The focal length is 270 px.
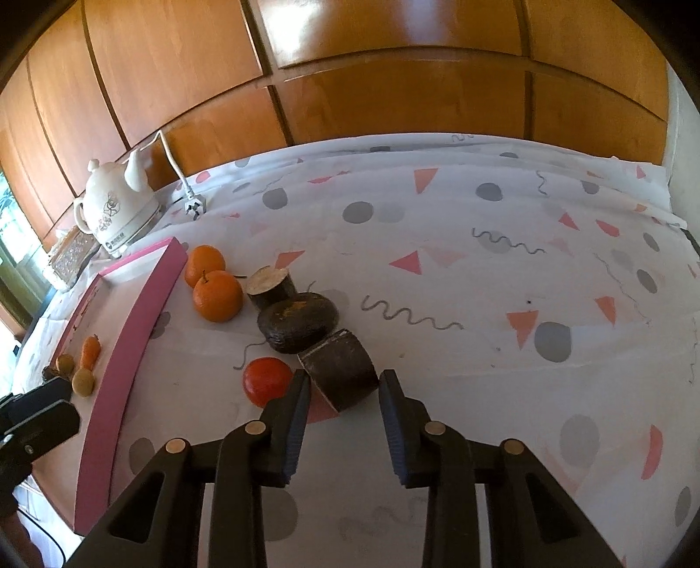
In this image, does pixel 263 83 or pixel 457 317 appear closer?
pixel 457 317

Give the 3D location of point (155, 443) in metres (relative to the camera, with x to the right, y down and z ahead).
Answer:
(-0.125, 0.093, 0.130)

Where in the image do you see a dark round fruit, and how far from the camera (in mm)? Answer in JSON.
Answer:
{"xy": [296, 322], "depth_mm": 149}

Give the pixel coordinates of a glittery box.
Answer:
(70, 257)

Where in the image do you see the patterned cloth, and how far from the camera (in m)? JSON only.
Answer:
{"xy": [525, 271], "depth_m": 0.170}

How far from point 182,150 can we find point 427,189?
46.3 centimetres

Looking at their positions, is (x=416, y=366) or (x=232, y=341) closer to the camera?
(x=416, y=366)

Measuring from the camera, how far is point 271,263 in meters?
0.229

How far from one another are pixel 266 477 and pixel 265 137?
0.466 metres

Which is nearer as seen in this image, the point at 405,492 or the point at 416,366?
the point at 405,492

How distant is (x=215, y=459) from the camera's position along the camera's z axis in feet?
0.216

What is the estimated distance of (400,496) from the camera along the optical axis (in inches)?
3.92

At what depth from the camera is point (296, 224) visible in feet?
0.853

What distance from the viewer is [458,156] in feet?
0.957

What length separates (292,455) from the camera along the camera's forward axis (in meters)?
0.073

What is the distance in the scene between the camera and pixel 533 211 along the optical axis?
207 mm

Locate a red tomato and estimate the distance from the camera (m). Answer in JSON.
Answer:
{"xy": [266, 379], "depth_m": 0.132}

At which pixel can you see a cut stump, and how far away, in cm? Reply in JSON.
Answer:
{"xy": [271, 285], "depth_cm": 17.6}

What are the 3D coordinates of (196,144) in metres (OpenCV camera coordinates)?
(-0.276, -0.301, 0.384)

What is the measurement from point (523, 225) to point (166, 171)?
2.036 ft

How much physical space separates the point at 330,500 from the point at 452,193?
27.3cm

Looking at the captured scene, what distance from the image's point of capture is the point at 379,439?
0.121 meters
